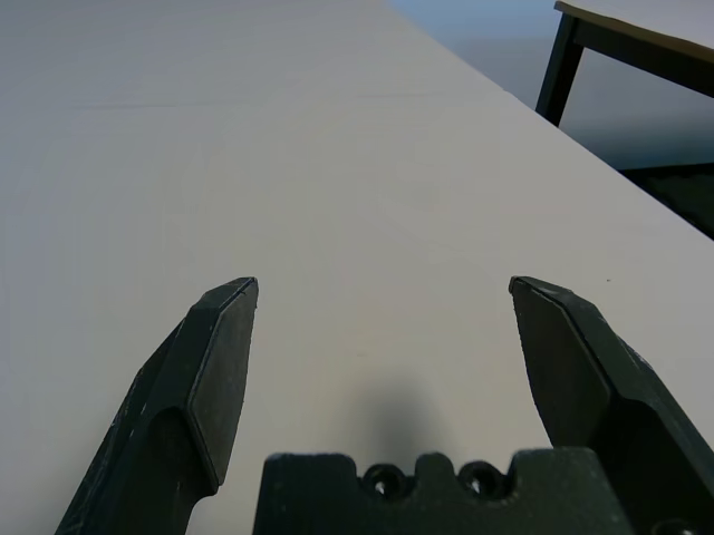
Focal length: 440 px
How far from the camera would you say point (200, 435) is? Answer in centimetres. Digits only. 8
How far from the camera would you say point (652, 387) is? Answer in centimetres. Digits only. 8
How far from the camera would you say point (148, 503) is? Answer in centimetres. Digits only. 7
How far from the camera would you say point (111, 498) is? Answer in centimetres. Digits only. 6
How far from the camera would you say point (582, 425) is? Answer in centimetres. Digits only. 9
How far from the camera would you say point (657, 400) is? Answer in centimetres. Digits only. 7
